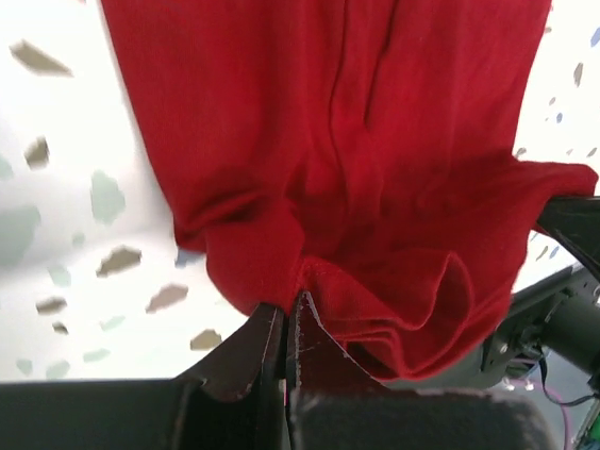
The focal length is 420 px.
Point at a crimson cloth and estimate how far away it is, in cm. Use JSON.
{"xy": [328, 112], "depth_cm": 19.9}
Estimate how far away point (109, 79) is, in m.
0.146
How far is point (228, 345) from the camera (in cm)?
9.3
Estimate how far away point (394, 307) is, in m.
0.161
